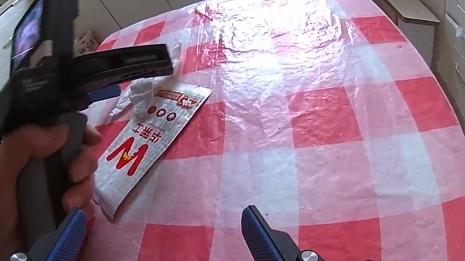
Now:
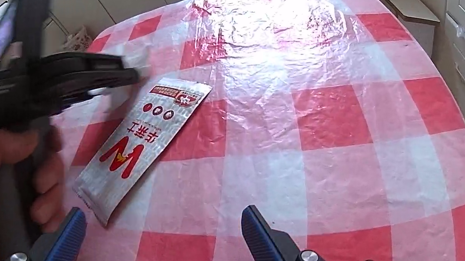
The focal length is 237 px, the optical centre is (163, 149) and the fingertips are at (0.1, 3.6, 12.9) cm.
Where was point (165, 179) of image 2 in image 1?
[167, 176]
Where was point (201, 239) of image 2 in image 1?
[201, 230]
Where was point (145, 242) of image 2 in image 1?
[148, 233]
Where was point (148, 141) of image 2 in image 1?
[152, 141]
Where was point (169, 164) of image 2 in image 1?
[171, 162]
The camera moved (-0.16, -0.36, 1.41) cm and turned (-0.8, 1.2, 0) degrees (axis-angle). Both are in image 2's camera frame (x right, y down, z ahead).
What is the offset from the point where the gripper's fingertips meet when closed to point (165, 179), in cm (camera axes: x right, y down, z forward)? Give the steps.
Same point in image 1: (167, 176)
Lens distortion: small
Without the rotation = (167, 176) rotated by (0.8, -1.2, 0) degrees = (162, 173)
Shift in y = 173 - 179 = -6 px, too small to triangulate
Estimated depth ≈ 17.5 cm
Right of the camera = (x - centre x) * depth / focal length = (165 - 163) * 17.5 / 237 = 0.1 cm
Down from the camera = (y - centre y) * depth / focal length = (179 - 149) * 17.5 / 237 = 2.2 cm
Offset = (right, down, depth) - fingertips = (0.1, 2.2, 17.5) - (0.1, 3.6, 12.9) = (0.0, -1.4, 4.6) cm
Is that point where the fingertips would close? no
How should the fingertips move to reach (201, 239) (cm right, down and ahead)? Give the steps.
Same point in image 1: (201, 230)
Lens distortion: too large to triangulate
Estimated depth ≈ 13.7 cm
Right of the camera ≈ 2.4 cm
Down from the camera ≈ 5.5 cm
Offset = (right, down, depth) - fingertips = (2.4, 5.5, 13.7) - (0.1, 3.6, 12.9) = (2.3, 1.9, 0.8) cm
Is that point where the fingertips would close? no
